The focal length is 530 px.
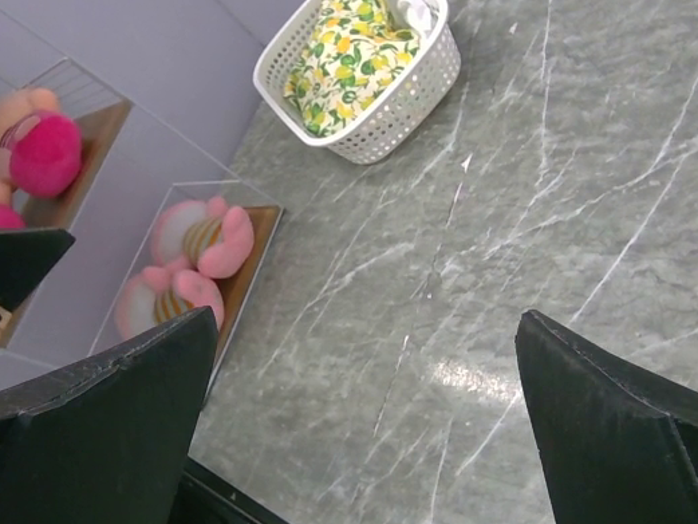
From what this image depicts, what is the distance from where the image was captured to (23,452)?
2.93 inches

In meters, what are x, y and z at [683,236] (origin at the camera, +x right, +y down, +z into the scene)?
(0.266, -0.020, 0.399)

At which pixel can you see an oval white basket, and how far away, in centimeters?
(397,110), 61.5 centimeters

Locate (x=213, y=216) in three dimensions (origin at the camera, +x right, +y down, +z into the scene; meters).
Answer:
(-0.184, -0.063, 0.733)

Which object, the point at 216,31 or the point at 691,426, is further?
the point at 216,31

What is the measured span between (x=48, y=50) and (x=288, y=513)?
70.0cm

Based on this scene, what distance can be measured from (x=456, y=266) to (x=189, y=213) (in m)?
0.41

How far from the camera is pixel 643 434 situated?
73 millimetres

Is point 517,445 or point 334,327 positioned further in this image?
point 334,327

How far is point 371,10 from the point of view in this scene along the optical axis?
72.1 cm

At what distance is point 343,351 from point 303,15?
554mm

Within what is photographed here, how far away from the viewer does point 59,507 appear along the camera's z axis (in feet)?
0.27

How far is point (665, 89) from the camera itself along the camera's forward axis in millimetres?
465

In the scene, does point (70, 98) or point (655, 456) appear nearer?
point (655, 456)

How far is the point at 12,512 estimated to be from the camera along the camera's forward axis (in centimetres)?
7.3

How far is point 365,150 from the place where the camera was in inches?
25.60

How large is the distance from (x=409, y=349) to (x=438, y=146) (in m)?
0.25

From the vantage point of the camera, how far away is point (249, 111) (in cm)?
99.9
